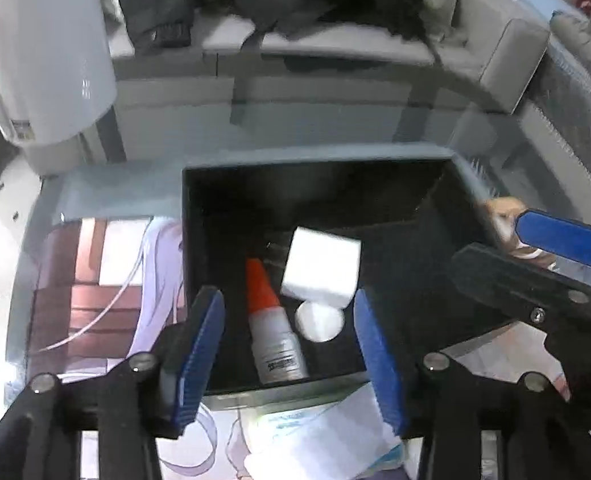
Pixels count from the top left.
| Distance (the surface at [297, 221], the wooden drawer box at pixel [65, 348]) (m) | Not in frame. |
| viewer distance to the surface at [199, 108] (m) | 0.339 |
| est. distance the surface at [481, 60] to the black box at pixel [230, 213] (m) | 0.870 |
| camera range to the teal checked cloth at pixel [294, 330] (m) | No teal checked cloth in view. |
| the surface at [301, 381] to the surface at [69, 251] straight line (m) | 0.193 |
